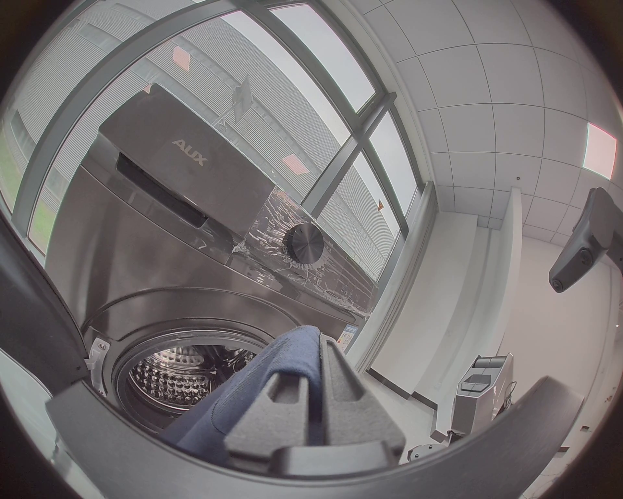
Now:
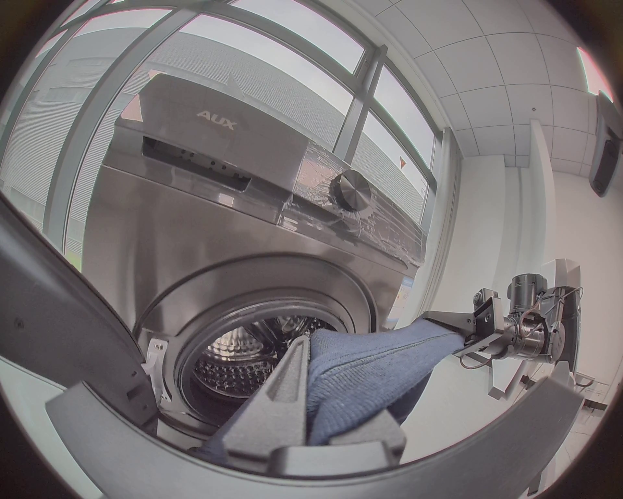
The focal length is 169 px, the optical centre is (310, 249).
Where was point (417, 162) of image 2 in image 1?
[394, 207]
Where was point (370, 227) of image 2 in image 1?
[317, 279]
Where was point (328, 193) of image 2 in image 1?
[280, 243]
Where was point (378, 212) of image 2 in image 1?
[329, 264]
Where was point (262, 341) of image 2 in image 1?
[203, 355]
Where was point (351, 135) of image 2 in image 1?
[339, 167]
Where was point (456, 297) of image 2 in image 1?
[408, 340]
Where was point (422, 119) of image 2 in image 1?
[410, 169]
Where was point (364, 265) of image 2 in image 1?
[306, 311]
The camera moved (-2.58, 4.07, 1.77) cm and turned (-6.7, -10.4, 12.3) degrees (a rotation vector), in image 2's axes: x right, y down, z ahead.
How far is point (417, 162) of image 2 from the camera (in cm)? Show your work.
In image 1: (394, 207)
Lens distortion: too large to triangulate
Estimated depth ≈ 154.2 cm
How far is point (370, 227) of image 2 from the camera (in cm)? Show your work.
In image 1: (317, 279)
Lens distortion: small
Corrected for the turn = (317, 279) rotated by (6.7, 10.4, -12.3) degrees = (352, 254)
Disparity in y = 254 - 227 = 27 px
Pixels from centre = 254 - 249 = 5 px
Depth = (focal length · move down - pixels from centre · move ahead) / disparity = (169 · 4.07 - 5 · 1.77) / 27 = (687.83 - 8.85) / 27 = 678.98 / 27 = 25.1 cm
